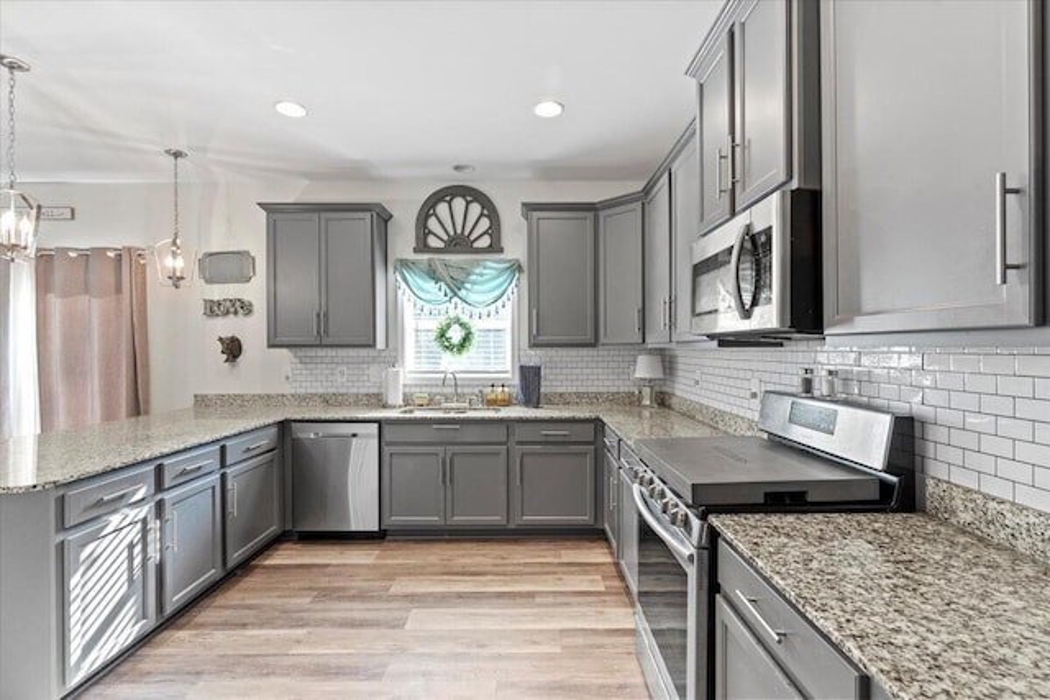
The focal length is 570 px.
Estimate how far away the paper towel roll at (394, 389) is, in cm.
441.4
